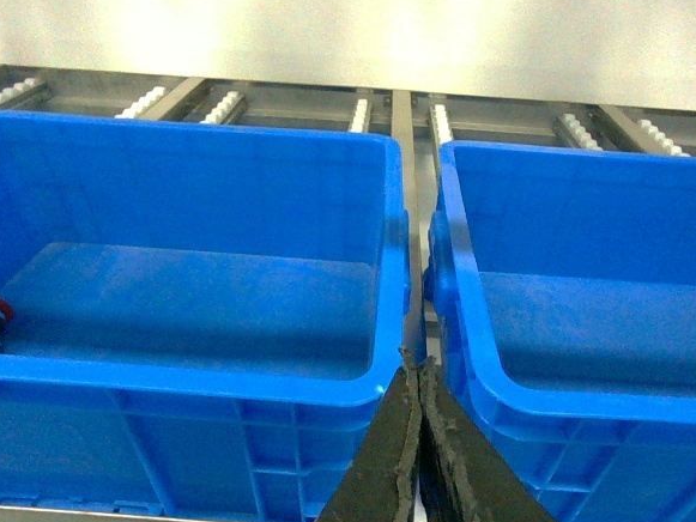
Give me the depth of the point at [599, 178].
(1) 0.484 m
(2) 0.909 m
(1) 0.484 m
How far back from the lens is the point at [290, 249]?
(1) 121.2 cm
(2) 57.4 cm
(2) 57.4 cm
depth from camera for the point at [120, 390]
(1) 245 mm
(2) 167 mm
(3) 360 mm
(1) 245 mm
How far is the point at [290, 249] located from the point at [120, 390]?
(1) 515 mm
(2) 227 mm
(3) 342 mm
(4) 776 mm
(3) 342 mm
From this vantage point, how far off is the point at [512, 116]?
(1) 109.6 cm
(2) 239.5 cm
(1) 109.6 cm
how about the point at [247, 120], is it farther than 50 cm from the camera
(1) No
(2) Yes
(2) Yes
